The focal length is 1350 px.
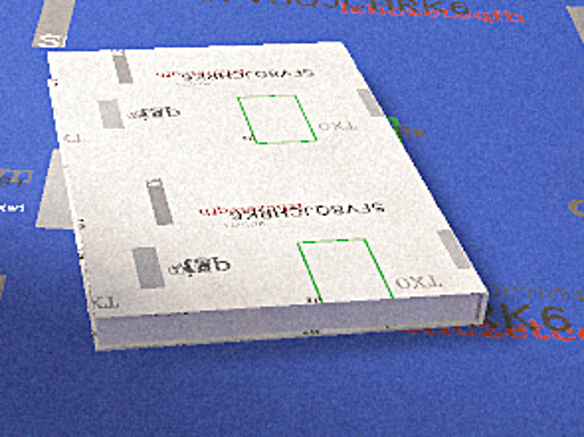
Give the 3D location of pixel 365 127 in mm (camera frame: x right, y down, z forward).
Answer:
(30, -37, 559)

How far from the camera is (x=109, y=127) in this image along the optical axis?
543mm

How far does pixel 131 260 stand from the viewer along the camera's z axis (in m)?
0.465

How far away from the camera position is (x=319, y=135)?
21.68 inches

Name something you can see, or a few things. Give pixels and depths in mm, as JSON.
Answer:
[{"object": "book", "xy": [248, 200], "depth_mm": 504}]

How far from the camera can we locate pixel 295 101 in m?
0.574

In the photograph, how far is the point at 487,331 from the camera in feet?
1.545

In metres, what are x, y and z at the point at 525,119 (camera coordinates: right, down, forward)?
(0.102, -0.043, 0.606)

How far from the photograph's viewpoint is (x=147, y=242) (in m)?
0.475

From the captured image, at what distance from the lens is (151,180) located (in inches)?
20.10

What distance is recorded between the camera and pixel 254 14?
68.0cm
